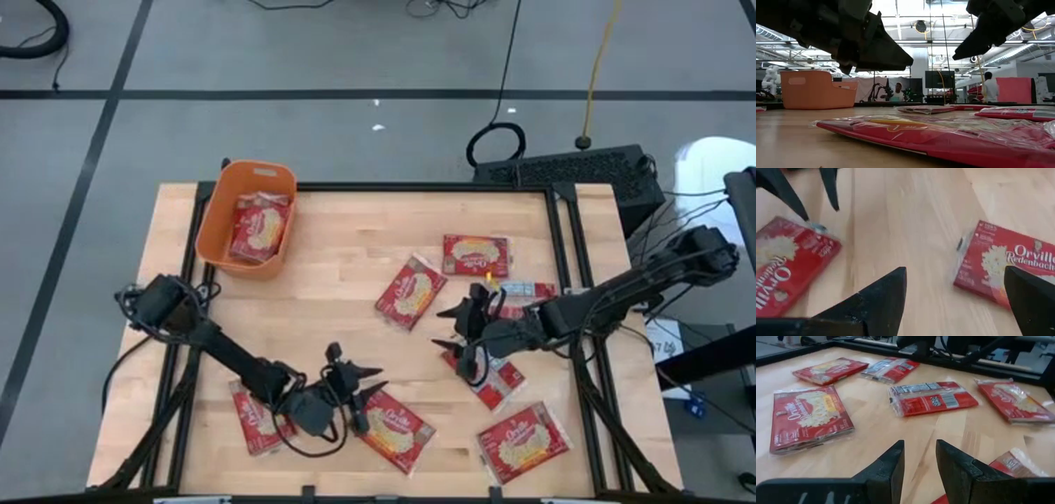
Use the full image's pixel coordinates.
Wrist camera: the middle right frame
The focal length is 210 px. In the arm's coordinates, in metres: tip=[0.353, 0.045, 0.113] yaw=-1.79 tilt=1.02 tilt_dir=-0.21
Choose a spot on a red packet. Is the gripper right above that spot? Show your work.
Red packet: pixel (1031, 266)
Going straight down, the gripper lands at: (947, 333)
Offset right in the picture ≈ 0.097 m
Offset up in the picture ≈ 0.068 m
Picture right, in the arm's axes = (cos(yaw), sin(yaw)) = (cos(-1.79), sin(-1.79)) = (-0.217, -0.976)
Picture up, in the arm's axes = (-sin(yaw), cos(yaw)) = (0.976, -0.217)
Move = offset right × picture right + offset up × picture up = 0.097 × (-0.217, -0.976) + 0.068 × (0.976, -0.217) = (0.045, -0.109) m
Target = tip + move = (0.353, 0.045) + (0.045, -0.109) = (0.398, -0.064) m
Distance to move = √(0.045² + (-0.109)²) = 0.118 m
Lined up (within 0.02 m)? 0.118 ≥ 0.02, so no
